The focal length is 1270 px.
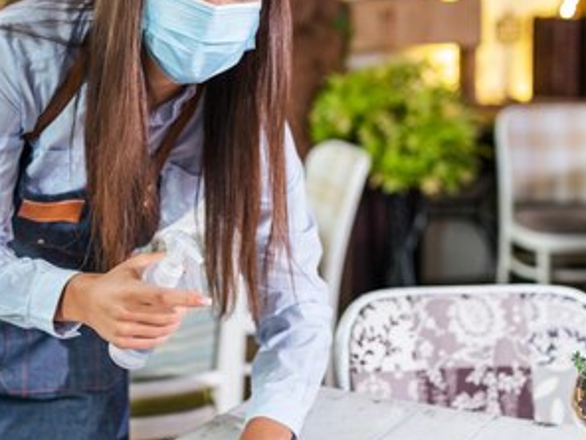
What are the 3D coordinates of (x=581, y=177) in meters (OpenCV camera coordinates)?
(1.13, -0.17, 5.05)

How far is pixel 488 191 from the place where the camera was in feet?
17.3

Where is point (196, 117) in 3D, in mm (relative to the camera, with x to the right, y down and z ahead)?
(-125, -133, 1644)

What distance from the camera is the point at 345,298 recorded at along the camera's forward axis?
190 inches

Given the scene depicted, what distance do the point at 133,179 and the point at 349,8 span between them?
368cm

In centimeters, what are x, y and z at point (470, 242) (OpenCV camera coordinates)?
(75, 9, 544)

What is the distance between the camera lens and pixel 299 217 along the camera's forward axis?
1.68m

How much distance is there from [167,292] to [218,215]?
30 centimetres

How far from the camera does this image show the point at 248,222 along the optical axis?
160 cm

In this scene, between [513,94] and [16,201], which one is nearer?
[16,201]

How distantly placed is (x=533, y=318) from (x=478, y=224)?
3396 millimetres

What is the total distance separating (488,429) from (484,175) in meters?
3.66

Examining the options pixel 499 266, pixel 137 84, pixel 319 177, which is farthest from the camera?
pixel 499 266

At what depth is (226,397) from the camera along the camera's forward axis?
2.63 metres

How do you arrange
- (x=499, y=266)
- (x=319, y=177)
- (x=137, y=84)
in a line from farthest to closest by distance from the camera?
(x=499, y=266), (x=319, y=177), (x=137, y=84)

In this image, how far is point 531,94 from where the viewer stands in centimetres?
557

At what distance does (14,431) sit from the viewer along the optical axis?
5.64 ft

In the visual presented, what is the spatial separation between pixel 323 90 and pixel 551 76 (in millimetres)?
1035

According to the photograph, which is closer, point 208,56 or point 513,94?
point 208,56

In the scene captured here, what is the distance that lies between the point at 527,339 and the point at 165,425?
33.7 inches

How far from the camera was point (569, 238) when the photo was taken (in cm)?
457

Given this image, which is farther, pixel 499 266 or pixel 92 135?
pixel 499 266

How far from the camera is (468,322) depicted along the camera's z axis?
195cm
